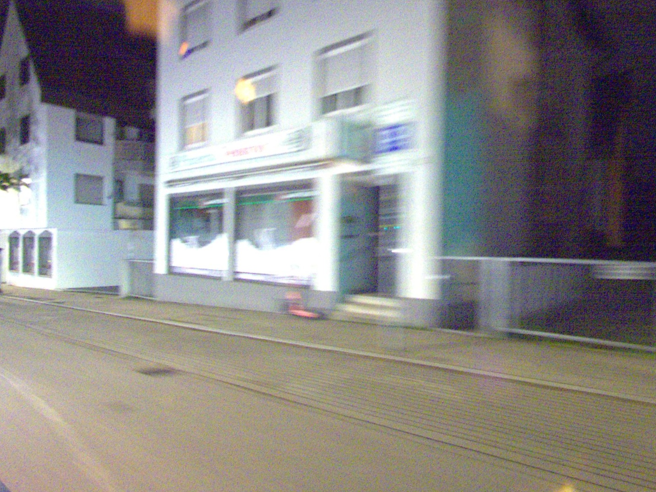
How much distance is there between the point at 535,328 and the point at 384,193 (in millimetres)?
4536

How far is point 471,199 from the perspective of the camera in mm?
9840

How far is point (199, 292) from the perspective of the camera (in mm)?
14002

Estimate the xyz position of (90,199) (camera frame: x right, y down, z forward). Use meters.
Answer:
(-11.43, -2.16, 22.98)

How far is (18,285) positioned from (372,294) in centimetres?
2357

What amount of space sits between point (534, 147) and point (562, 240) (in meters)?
3.22

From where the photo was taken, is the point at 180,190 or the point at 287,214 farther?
the point at 180,190

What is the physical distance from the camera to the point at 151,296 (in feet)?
59.9

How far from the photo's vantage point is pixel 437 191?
8.75m

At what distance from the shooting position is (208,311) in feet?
41.7

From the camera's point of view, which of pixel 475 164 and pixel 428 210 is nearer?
pixel 428 210

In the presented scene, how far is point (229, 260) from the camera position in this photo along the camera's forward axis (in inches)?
513

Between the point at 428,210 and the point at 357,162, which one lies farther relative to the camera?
the point at 357,162

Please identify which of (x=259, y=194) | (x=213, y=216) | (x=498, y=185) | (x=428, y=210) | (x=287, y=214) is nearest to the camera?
(x=428, y=210)

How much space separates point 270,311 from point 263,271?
3.61ft

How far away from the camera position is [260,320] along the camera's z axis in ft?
35.1

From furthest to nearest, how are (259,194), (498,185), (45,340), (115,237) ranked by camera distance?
(115,237) → (259,194) → (498,185) → (45,340)

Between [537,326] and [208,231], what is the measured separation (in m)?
12.0

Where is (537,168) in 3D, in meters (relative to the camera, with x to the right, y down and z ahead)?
(5.75, -2.08, 12.37)

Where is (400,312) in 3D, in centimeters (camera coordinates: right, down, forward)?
(149, 133, 937)

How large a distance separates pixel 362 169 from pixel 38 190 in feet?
61.5

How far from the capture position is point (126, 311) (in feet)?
43.8

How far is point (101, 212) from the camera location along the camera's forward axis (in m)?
23.3
